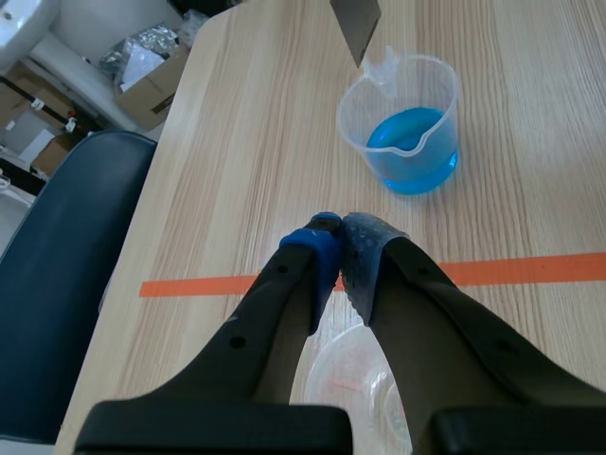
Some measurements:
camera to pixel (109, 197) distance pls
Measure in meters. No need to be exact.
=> About 0.56 meters.
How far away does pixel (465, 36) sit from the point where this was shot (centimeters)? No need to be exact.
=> About 40 centimeters.
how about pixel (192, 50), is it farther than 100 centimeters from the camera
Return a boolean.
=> False
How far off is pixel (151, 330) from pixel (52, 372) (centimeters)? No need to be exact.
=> About 18 centimeters.
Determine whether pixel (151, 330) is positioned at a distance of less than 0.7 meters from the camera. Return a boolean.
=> True
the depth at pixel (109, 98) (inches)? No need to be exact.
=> About 83 inches.
